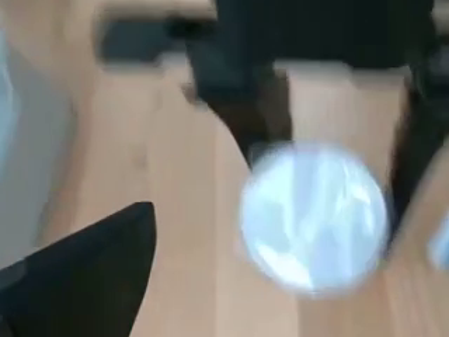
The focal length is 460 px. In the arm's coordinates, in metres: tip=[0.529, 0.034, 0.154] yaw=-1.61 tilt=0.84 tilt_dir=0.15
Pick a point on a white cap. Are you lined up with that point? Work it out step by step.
White cap: at (313, 205)
Where the gripper would land if lowered vertically: (333, 253)
Offset right in the picture ≈ -0.006 m
Offset up in the picture ≈ 0.014 m
Picture right, in the arm's axes = (cos(yaw), sin(yaw)) = (cos(-1.61), sin(-1.61)) = (-0.039, -0.999)
Picture up, in the arm's axes = (-sin(yaw), cos(yaw)) = (0.999, -0.039)
Move = offset right × picture right + offset up × picture up = -0.006 × (-0.039, -0.999) + 0.014 × (0.999, -0.039) = (0.014, 0.005) m
Goal = tip + move = (0.529, 0.034) + (0.014, 0.005) = (0.543, 0.039) m
Length of the move = √(0.014² + 0.005²) = 0.015 m
Lined up (within 0.02 m)? 0.015 < 0.02, so yes
